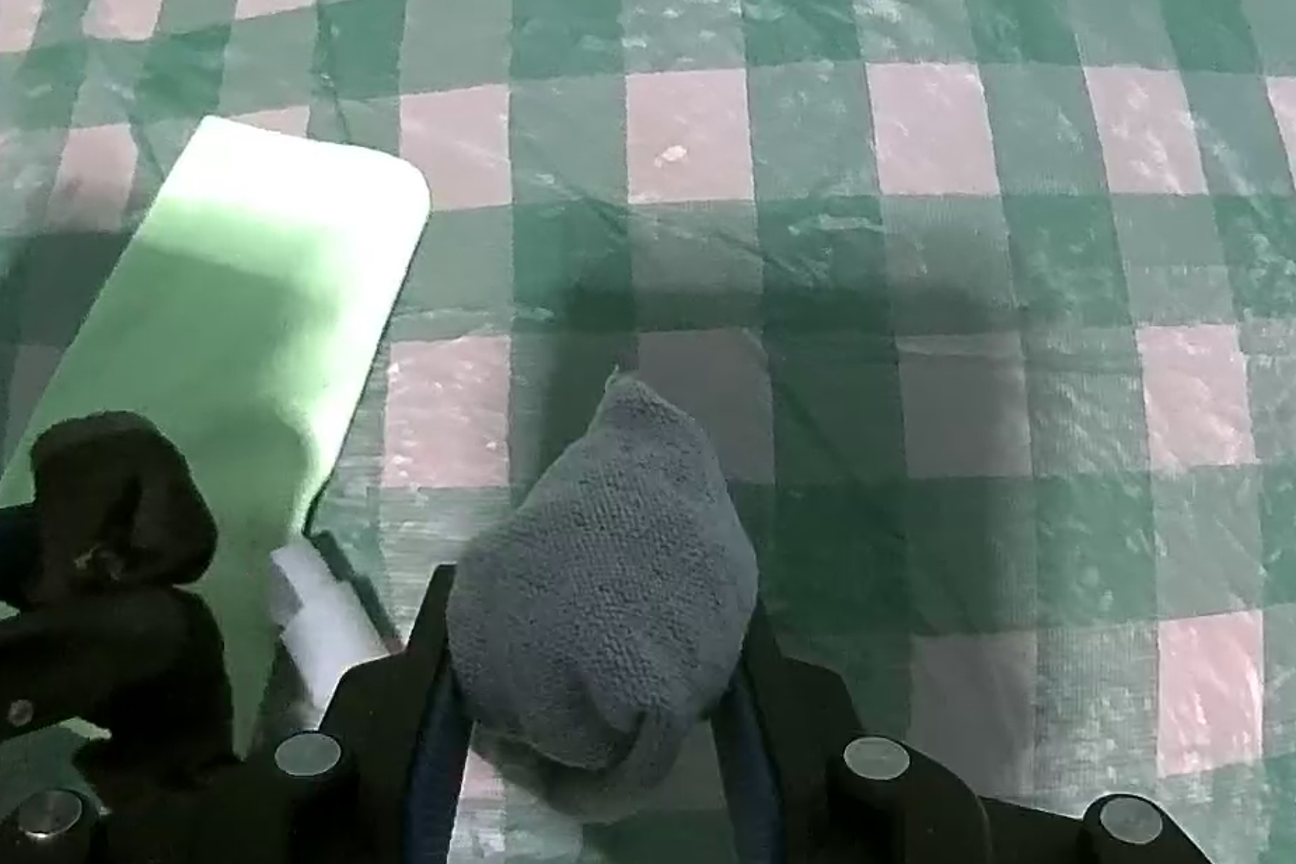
> To pick up the grey sock seen at (600, 614), how wide is it across, in millimetres? No need to be exact. Use a full sentence.
To grasp the grey sock seen at (600, 614), the gripper must open about 39 mm.
